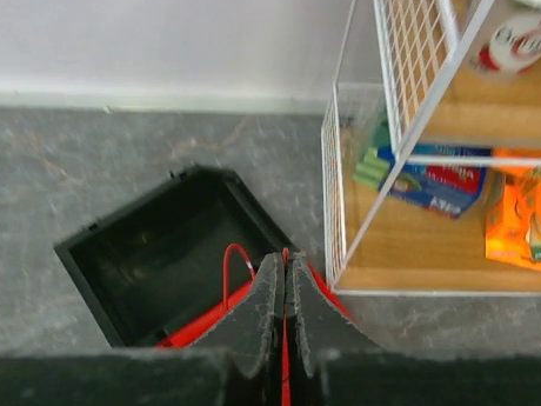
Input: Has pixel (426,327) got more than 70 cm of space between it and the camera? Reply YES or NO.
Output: NO
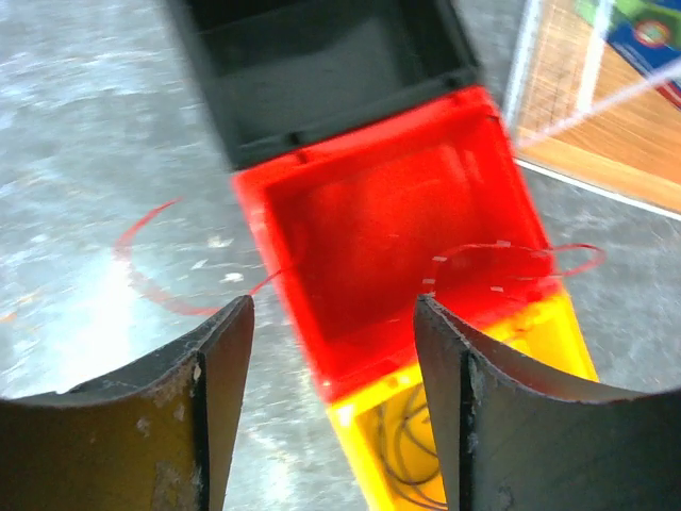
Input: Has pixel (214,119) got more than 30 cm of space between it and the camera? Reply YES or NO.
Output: NO
